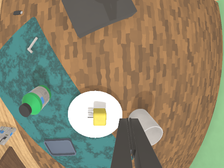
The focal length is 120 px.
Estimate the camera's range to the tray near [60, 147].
37.3 cm.

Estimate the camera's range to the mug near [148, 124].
28.8 cm.

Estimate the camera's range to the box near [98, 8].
23.6 cm.

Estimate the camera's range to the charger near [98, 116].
31.2 cm.

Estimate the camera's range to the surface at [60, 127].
35.4 cm.

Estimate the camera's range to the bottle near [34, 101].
23.1 cm.

